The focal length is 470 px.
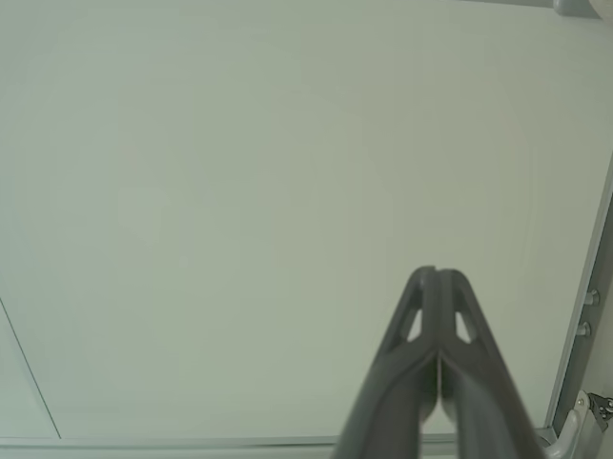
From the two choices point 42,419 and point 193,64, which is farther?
point 42,419

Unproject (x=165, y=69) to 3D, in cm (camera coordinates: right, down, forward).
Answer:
(-21.6, -25.4, 82.0)

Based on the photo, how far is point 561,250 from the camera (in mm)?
842

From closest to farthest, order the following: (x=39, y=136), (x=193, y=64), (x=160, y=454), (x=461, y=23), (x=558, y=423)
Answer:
(x=461, y=23)
(x=193, y=64)
(x=39, y=136)
(x=558, y=423)
(x=160, y=454)

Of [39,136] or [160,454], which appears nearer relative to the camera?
[39,136]

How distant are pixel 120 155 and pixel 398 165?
0.48m

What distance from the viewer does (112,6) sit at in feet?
2.60

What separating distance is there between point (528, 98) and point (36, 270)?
3.169 ft

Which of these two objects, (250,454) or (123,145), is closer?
(123,145)

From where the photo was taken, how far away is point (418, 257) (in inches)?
34.89

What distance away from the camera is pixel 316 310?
3.203 ft

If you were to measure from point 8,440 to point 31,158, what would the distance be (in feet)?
2.38

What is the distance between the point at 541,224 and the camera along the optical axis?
82.6 cm

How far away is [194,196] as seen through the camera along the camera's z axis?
2.972 feet

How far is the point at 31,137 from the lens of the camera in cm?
90.3

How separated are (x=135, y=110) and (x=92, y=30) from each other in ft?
0.42

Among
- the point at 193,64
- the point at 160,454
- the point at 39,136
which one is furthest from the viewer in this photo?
the point at 160,454

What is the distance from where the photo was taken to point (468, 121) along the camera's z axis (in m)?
0.77

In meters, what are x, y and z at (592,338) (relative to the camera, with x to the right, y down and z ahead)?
(0.646, 0.252, 0.945)

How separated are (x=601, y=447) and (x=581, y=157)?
2.100ft

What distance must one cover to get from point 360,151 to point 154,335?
57.8 cm

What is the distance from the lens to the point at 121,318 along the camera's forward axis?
1043 millimetres

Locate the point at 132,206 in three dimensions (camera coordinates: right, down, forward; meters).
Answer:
(-0.302, -0.040, 0.932)
